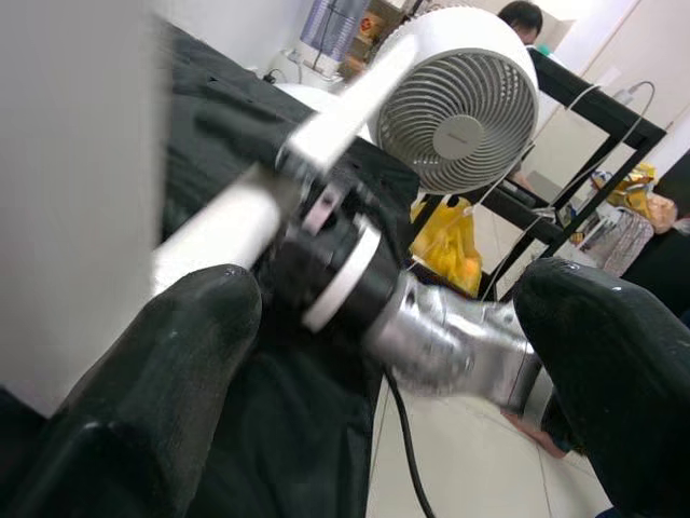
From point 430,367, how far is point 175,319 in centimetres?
19.8

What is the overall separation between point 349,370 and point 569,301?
18.4 centimetres

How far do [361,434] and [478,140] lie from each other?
47.6 centimetres

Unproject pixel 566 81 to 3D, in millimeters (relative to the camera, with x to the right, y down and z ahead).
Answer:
(459, -373, 934)

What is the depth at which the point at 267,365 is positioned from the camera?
225 millimetres

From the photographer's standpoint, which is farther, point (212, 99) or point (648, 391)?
point (212, 99)

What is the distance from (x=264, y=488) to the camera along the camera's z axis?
0.180 meters

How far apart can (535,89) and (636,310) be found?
1.728 ft

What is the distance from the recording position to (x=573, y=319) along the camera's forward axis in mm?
81

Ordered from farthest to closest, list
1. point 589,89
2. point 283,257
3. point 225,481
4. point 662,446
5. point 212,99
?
point 589,89 > point 212,99 > point 283,257 > point 225,481 > point 662,446

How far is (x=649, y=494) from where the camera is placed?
0.211ft

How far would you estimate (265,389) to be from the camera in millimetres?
215

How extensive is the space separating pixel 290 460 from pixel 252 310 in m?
0.128

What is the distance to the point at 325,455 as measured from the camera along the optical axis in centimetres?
20.7

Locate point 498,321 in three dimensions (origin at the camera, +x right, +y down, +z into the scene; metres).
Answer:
(0.087, 0.039, 0.259)

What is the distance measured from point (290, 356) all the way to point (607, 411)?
0.183 metres

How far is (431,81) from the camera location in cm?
55.0

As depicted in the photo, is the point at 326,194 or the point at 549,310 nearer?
the point at 549,310

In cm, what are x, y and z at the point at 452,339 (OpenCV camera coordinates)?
(5.6, 4.8, 24.7)

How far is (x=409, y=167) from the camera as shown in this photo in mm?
648

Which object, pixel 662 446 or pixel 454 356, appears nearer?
pixel 662 446

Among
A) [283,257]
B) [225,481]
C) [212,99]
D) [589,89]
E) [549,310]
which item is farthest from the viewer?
[589,89]

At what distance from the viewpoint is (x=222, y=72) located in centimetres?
55.4
